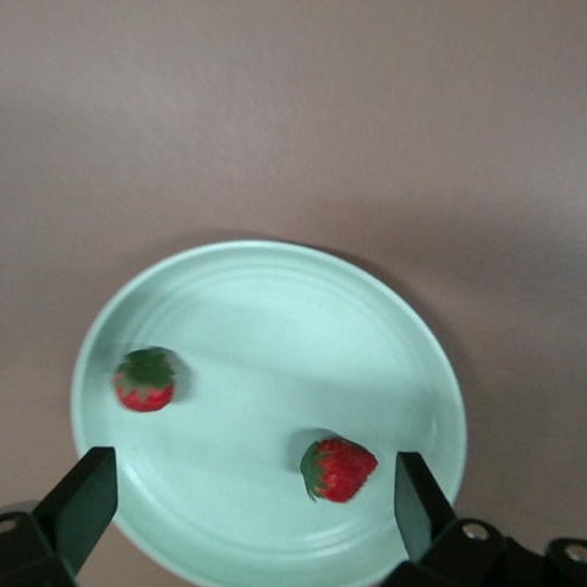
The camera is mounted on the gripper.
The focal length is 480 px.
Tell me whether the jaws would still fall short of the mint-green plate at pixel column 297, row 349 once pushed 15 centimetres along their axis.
No
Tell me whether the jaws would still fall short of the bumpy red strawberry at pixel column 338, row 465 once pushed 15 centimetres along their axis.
No
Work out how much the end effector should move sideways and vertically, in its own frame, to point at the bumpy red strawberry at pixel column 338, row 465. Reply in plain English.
The in-plane displacement from the gripper axis to the bumpy red strawberry at pixel column 338, row 465 amounts to 3.7 centimetres right and 3.2 centimetres down.
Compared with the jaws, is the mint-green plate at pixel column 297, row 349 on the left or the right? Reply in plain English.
The side of the gripper that the mint-green plate at pixel column 297, row 349 is on is the right.
